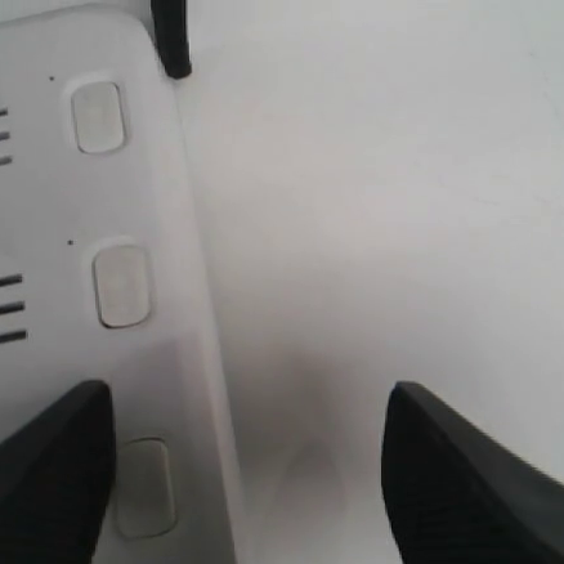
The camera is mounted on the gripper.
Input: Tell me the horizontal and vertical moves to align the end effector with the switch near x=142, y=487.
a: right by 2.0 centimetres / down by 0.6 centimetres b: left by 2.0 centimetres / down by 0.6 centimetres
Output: b
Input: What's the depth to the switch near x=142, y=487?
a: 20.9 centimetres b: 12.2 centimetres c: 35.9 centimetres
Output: b
